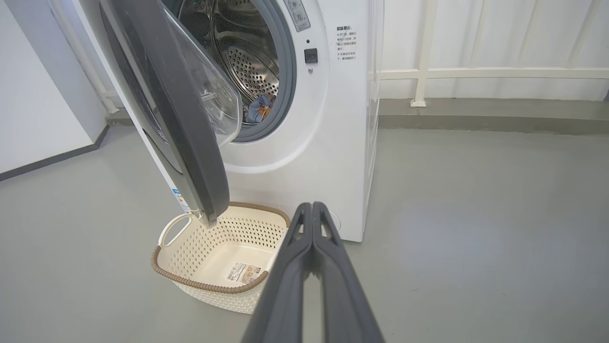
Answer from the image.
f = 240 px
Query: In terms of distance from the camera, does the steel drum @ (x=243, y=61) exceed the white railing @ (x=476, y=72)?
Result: No
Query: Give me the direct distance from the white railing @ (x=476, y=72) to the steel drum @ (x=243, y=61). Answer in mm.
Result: ~968 millimeters
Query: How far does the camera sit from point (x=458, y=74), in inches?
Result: ~39.6 inches
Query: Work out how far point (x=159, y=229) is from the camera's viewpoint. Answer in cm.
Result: ~74.5 centimeters
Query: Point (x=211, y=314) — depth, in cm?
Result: ~50.0 centimeters
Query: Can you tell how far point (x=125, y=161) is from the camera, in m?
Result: ~1.211 meters
